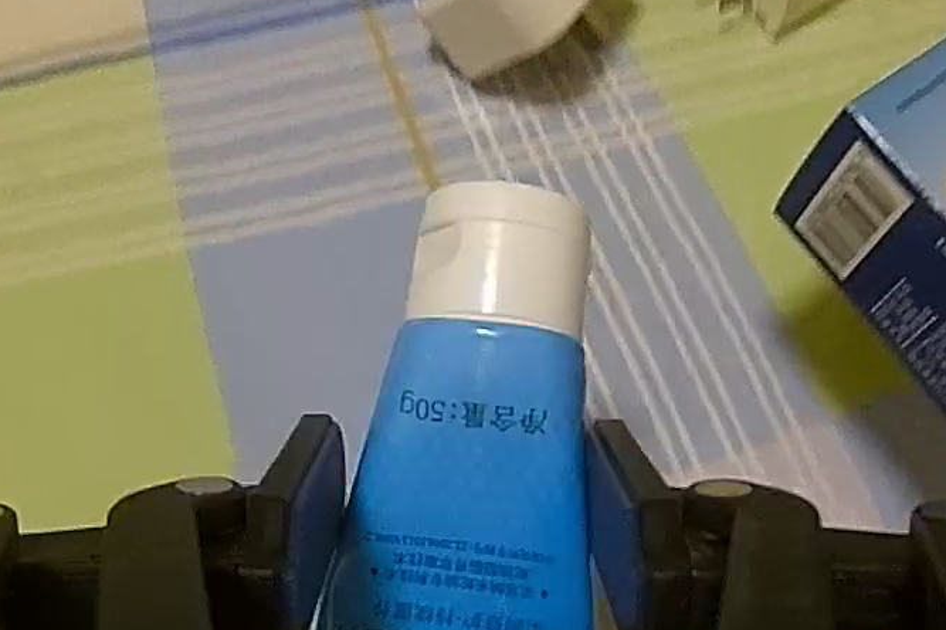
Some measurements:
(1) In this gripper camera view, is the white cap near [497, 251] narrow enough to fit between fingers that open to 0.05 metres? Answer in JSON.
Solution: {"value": true}
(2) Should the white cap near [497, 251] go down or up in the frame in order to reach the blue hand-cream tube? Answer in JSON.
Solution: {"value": "down"}
